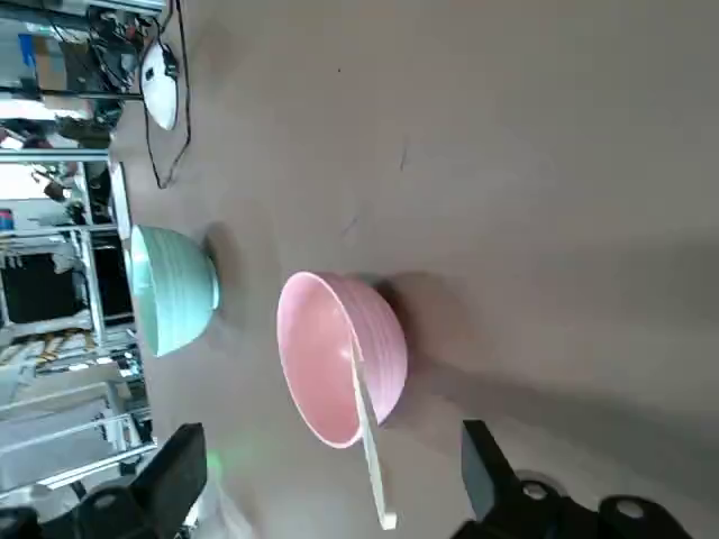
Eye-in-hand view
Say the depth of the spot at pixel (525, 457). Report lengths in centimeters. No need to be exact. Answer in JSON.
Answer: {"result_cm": 23}
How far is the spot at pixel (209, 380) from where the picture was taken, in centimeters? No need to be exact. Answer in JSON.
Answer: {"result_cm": 82}
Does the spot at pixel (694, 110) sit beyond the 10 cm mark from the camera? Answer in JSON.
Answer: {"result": true}
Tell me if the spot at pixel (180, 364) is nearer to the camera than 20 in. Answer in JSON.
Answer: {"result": false}
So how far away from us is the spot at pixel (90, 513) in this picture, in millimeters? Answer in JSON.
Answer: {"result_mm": 91}
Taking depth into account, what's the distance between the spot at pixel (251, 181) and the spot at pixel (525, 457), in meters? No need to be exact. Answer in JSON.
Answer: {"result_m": 0.40}
